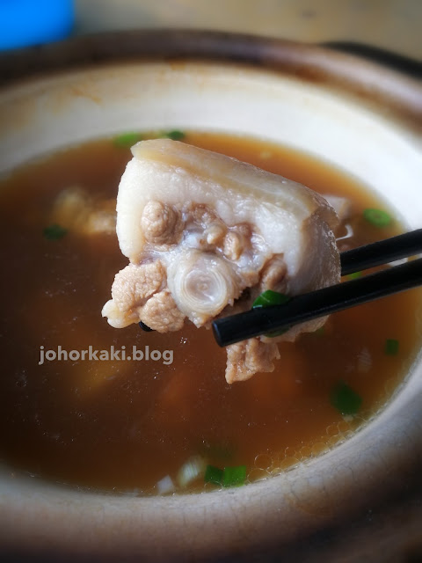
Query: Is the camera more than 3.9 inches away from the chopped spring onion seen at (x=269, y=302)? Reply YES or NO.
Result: YES.
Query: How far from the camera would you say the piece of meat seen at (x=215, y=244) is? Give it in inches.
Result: 6.2 inches.
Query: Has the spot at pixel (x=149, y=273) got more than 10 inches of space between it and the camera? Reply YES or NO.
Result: NO.
